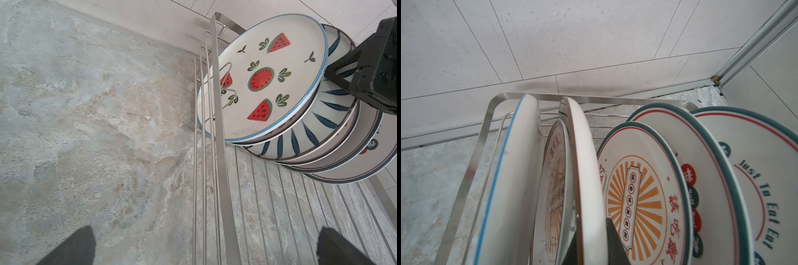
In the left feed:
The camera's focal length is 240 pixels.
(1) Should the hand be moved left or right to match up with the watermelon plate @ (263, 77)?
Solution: right
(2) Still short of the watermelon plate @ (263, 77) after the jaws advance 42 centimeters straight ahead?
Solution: no
